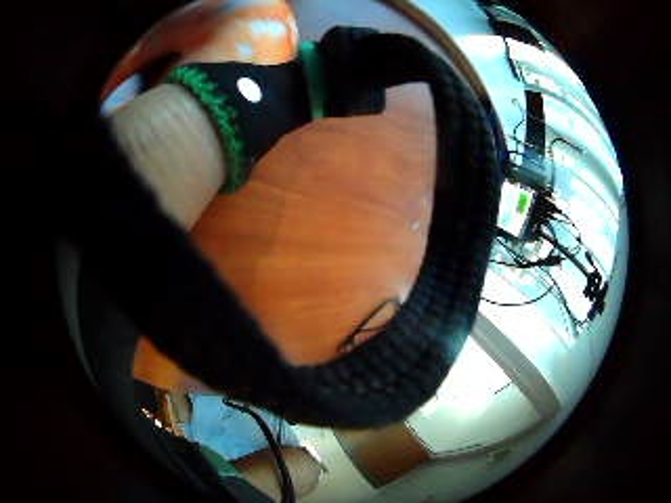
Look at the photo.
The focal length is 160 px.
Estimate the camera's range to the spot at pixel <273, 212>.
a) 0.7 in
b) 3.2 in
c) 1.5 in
b) 3.2 in

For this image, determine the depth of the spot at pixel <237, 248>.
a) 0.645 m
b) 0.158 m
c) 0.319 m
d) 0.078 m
d) 0.078 m

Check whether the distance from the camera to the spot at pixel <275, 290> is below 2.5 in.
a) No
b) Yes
a) No

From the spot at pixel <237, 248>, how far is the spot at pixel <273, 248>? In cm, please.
2.1 cm

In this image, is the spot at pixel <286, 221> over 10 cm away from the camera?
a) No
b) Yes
a) No

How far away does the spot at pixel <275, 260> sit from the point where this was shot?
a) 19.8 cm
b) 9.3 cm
b) 9.3 cm

